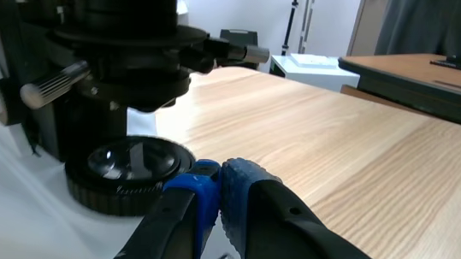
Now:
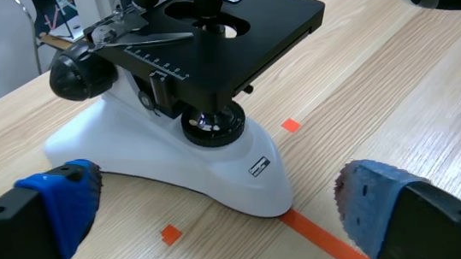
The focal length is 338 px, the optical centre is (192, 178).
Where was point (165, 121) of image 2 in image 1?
[44, 165]
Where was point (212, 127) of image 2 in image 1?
[123, 175]
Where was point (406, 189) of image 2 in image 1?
on the gripper
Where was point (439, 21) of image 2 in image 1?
[447, 136]
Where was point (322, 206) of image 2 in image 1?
out of view
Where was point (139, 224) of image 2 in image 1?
out of view
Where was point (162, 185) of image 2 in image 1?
out of view
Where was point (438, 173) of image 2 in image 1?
out of view
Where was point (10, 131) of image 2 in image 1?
out of view
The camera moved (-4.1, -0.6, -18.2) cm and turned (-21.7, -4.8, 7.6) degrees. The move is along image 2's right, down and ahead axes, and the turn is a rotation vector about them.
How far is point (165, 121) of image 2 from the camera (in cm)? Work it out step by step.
Same point in image 1: (44, 165)
Lens distortion: small
Corrected for the turn = (44, 165) rotated by (21.7, 4.8, -7.6) degrees = (57, 51)
Disparity in x = 57 − 165 = -108 px
Pixels from centre = 57 − 192 = -135 px
Depth = (focal length × move right − pixels from centre × move ahead) / disparity = (338 × (-4.1) − (-135) × (-18.2)) / (-108) = (-1385.8 − 2457) / (-108) = -3842.8 / (-108) = 35.6 cm
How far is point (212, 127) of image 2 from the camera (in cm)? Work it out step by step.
Same point in image 1: (123, 175)
Lens distortion: small
Corrected for the turn = (123, 175) rotated by (21.7, 4.8, -7.6) degrees = (140, 50)
Disparity in y = 50 − 127 = -77 px
Pixels from centre = 50 − 178 = -128 px
Depth = (focal length × move down − pixels from centre × move ahead) / disparity = (338 × (-0.6) − (-128) × (-18.2)) / (-77) = (-202.8 − 2329.6) / (-77) = -2532.4 / (-77) = 32.9 cm
